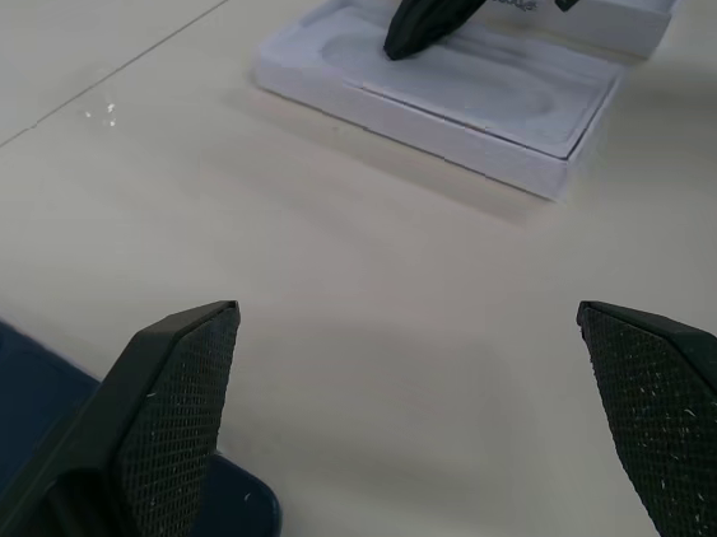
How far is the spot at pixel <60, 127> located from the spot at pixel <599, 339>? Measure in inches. ~10.8 in
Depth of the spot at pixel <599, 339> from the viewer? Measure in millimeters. ~95 mm
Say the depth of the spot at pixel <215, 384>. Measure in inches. ~3.5 in
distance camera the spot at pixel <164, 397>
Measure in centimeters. ~6.7 cm
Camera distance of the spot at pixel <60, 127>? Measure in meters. ~0.260 m
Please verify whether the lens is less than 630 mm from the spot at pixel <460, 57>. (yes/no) yes
